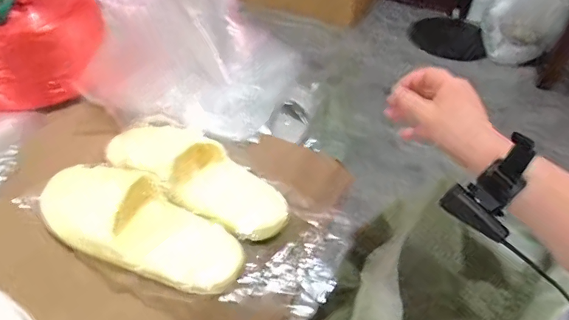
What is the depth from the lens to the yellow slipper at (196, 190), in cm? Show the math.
Opposite edges: (121, 133), (282, 229)
True size across the view: about 24.4 cm
Apparent size = sqrt((282 - 121)^2 + (229 - 133)^2) = 187 px
Focal length: about 470 px
Depth = focal length * true size / apparent size = 470 * 24.4 / 187 = 61.3 cm
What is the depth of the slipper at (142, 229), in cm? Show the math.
Opposite edges: (46, 184), (244, 262)
True size across the view: about 25.0 cm
Apparent size = sqrt((244 - 46)^2 + (262 - 184)^2) = 213 px
Depth = focal length * true size / apparent size = 470 * 25.0 / 213 = 55.2 cm
